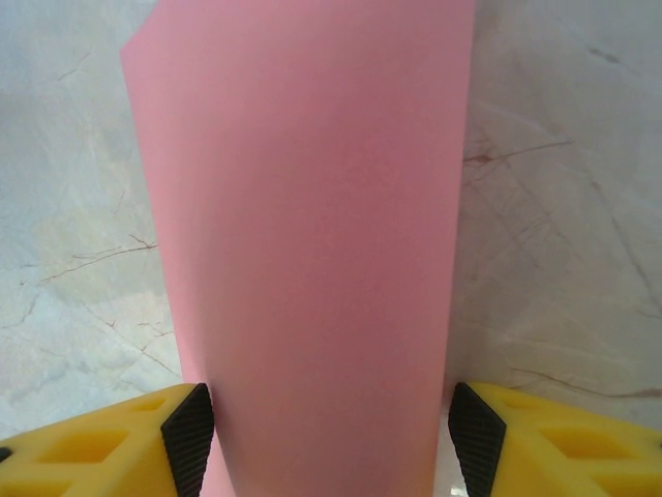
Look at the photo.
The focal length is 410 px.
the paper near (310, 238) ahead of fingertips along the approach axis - 0.6 centimeters
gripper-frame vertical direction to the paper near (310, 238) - up
